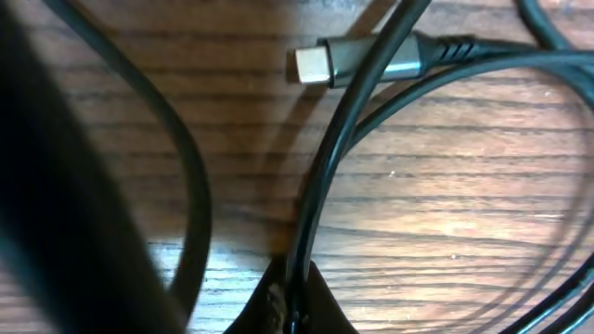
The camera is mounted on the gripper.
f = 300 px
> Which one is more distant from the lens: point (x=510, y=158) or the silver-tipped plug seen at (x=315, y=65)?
Point (x=510, y=158).
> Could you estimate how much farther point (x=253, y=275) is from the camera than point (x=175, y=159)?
About 2.0 cm.
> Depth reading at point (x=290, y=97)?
About 7.6 cm.
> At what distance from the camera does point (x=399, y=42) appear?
About 6.9 cm.
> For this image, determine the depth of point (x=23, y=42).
About 6.2 cm.
